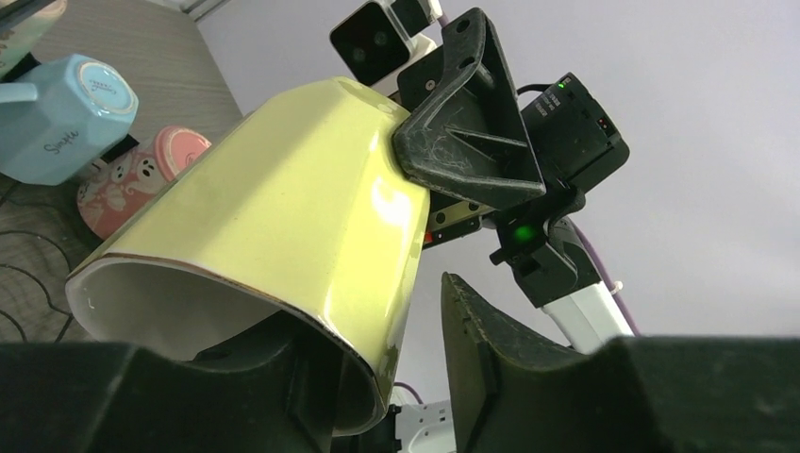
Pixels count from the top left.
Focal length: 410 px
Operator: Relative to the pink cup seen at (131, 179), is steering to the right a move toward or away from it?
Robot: away from
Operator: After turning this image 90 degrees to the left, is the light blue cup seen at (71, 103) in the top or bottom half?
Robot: bottom
